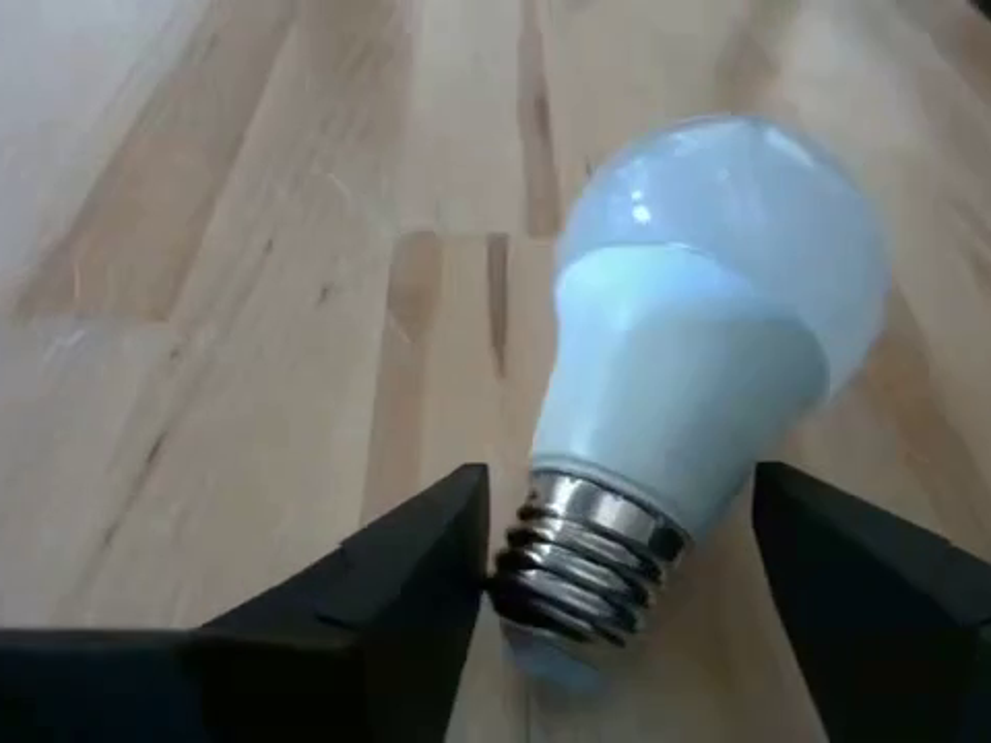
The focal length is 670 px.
how should u move the fingers to reach the bulb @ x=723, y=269 (side, height, depth)
Tell me briefly.

The move is 11mm to the right, 38mm up and 4mm back.

